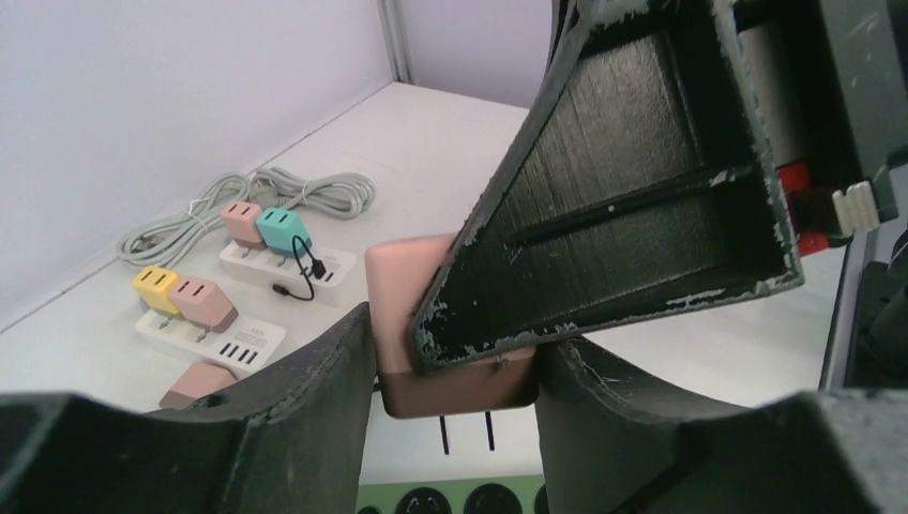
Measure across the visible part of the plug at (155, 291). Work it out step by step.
Actual size: about 4.2 cm
Edges: (154, 265), (157, 310)
Size in the image = sqrt((157 - 154)^2 + (310 - 265)^2) = 45 px
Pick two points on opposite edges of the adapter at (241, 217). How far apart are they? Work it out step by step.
Actual size: about 5.0 cm
Edges: (239, 201), (245, 247)
Size in the image = sqrt((245 - 239)^2 + (247 - 201)^2) = 46 px
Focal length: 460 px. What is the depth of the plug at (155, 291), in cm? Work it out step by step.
Depth = focal length * actual size / size in the image = 460 * 4.2 / 45 = 42.9 cm
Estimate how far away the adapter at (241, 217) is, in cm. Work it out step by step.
Depth = focal length * actual size / size in the image = 460 * 5.0 / 46 = 50.0 cm
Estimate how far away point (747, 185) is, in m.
0.089
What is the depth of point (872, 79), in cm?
8.3
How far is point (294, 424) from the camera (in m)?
0.072
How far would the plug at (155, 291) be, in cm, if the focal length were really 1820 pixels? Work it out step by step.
Depth = focal length * actual size / size in the image = 1820 * 4.2 / 45 = 169.9 cm
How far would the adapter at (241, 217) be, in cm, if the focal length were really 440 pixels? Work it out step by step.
Depth = focal length * actual size / size in the image = 440 * 5.0 / 46 = 47.8 cm
